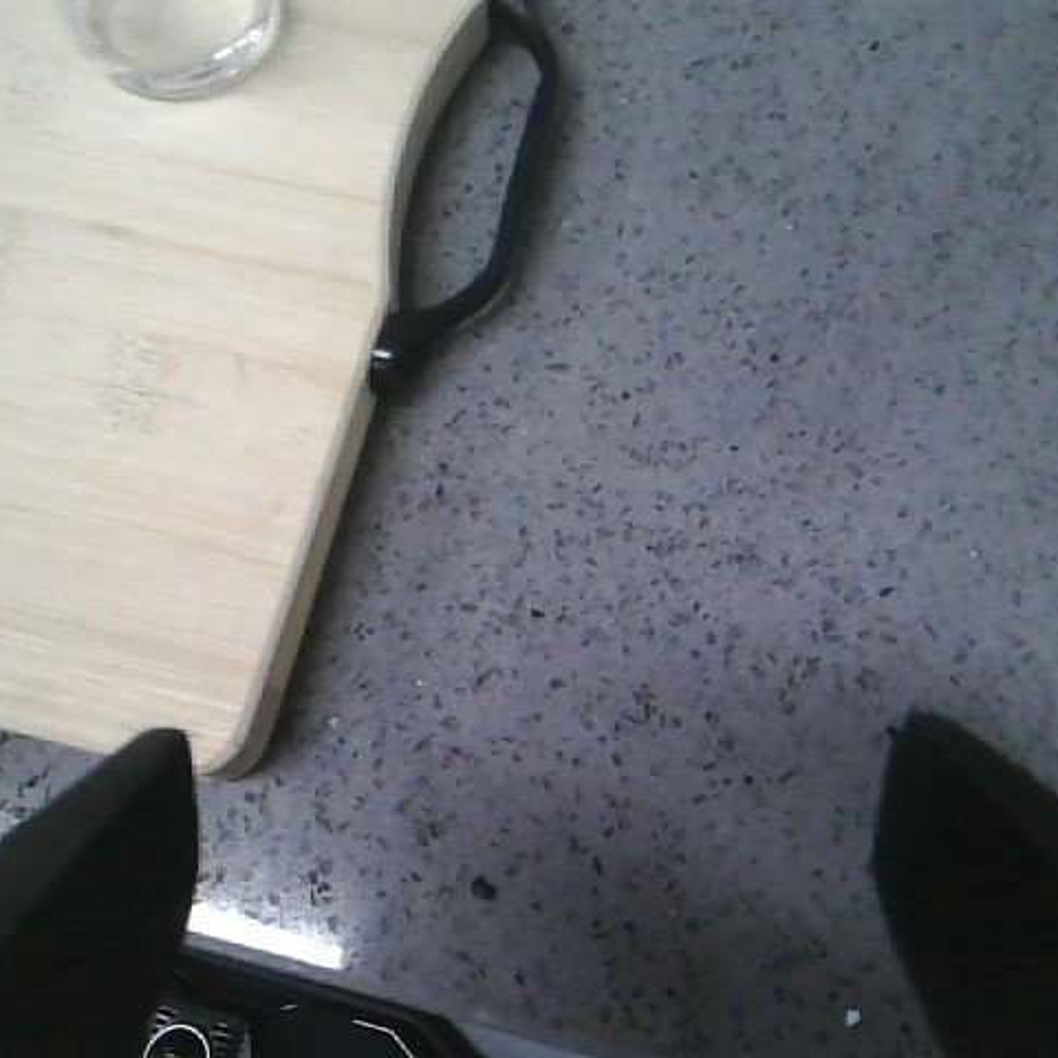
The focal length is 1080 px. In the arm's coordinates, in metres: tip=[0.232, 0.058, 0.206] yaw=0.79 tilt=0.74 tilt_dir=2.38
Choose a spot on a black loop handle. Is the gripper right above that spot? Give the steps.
Black loop handle: pixel (525, 173)
Spot straight below the gripper: (572, 856)
Gap right in the image: about -0.004 m
Gap up in the image: about 0.140 m
Image right, in the arm's axes = (cos(yaw), sin(yaw)) = (cos(0.79), sin(0.79)) = (0.704, 0.710)
Image up, in the arm's axes = (-sin(yaw), cos(yaw)) = (-0.710, 0.704)
Move = gap right * image right + gap up * image up = -0.004 * (0.704, 0.710) + 0.140 * (-0.710, 0.704) = (-0.102, 0.096) m
New position = tip + move = (0.232, 0.058) + (-0.102, 0.096) = (0.130, 0.154) m
Length of the move = sqrt((-0.102)^2 + 0.096^2) = 0.140 m
Lined up (within 0.02 m)? 0.140 >= 0.02, so no
